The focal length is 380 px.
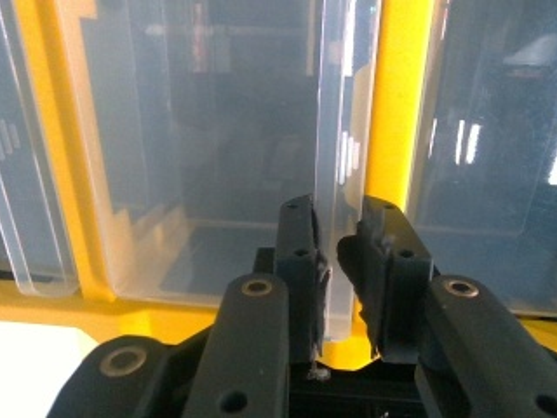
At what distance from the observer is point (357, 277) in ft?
0.30

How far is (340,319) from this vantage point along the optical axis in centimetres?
9.9

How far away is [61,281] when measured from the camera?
116 mm

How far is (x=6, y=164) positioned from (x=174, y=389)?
0.304 ft

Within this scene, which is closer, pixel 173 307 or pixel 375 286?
pixel 375 286

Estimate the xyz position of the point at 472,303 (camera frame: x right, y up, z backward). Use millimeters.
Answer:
(35, -17, -66)

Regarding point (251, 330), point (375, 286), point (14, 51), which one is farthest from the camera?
point (14, 51)

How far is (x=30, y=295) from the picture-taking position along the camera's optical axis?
11.9cm

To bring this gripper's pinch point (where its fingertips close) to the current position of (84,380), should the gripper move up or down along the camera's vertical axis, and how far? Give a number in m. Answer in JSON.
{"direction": "down", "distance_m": 0.018}

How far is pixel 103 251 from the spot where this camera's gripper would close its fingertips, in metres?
0.07

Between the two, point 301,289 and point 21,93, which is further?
point 21,93

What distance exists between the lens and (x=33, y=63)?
10.6 centimetres

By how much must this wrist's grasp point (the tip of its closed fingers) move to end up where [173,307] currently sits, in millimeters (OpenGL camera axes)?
(-47, -24, -6)

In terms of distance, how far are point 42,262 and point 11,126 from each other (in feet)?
0.14

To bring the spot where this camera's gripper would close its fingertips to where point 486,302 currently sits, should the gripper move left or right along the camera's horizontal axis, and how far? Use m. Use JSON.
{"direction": "right", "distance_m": 0.022}

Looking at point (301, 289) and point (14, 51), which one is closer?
point (301, 289)

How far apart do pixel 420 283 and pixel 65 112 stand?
0.11 metres

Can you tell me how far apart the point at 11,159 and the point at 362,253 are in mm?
105

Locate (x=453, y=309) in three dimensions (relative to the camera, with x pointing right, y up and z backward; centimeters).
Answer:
(3.1, -1.7, -6.4)

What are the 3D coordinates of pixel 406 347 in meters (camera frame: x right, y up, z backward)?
(0.027, -0.029, -0.078)

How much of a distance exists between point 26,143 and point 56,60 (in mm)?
26

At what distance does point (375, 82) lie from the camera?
79mm

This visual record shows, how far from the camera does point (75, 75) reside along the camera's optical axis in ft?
0.37

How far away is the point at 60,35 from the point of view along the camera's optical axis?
4.15 inches

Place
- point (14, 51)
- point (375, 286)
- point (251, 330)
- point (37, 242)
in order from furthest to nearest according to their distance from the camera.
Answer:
point (37, 242) > point (14, 51) > point (375, 286) > point (251, 330)

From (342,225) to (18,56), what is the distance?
9.8 cm

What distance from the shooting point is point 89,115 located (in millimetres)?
114
